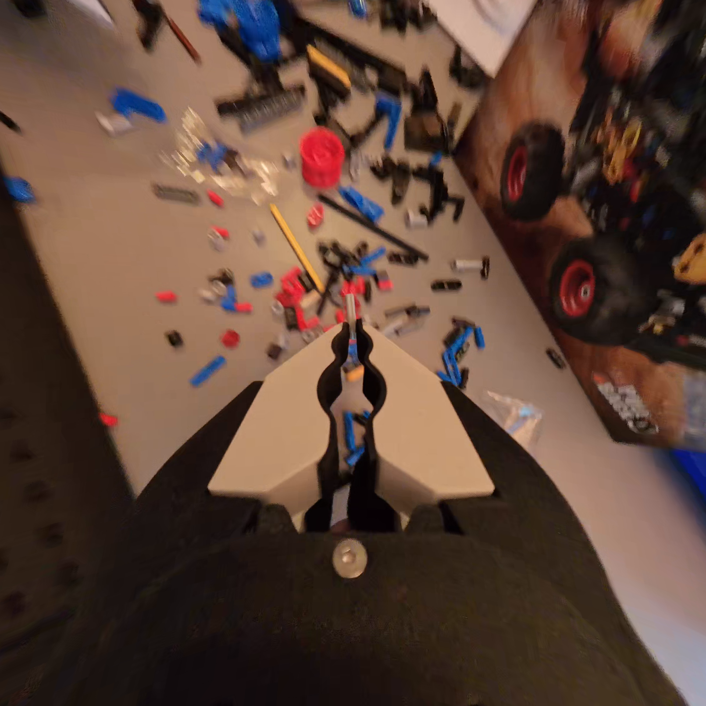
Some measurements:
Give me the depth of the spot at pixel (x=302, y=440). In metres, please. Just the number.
0.075
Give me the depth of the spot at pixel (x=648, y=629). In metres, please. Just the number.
0.197
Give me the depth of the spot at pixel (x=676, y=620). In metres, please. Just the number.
0.201
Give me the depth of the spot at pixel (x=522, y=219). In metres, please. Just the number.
0.214
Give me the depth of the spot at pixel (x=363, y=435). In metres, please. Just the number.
0.194
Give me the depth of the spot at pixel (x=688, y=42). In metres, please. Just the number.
0.118
